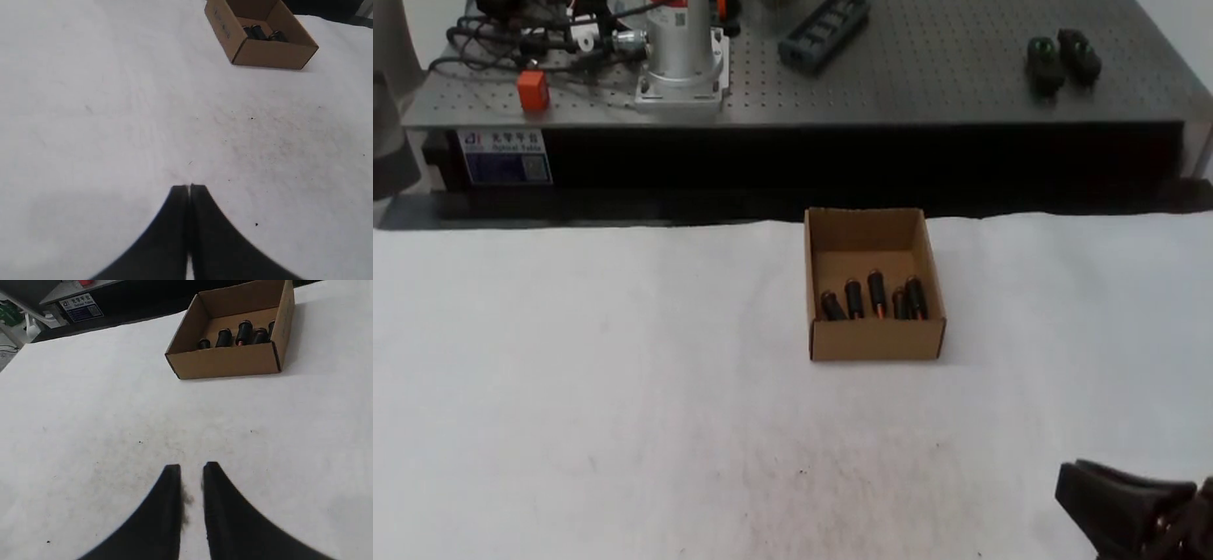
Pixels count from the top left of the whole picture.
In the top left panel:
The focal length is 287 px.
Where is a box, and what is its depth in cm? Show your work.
Pixel: (273, 53)
Edges: (216, 35), (309, 35)
Apparent size = 309 − 216 = 93 px
True size ≈ 16.0 cm
Distance = focal length × true size / apparent size = 287 × 16.0 / 93 = 49.4 cm
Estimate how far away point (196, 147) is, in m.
0.318
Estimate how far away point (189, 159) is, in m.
0.304
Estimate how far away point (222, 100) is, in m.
0.384
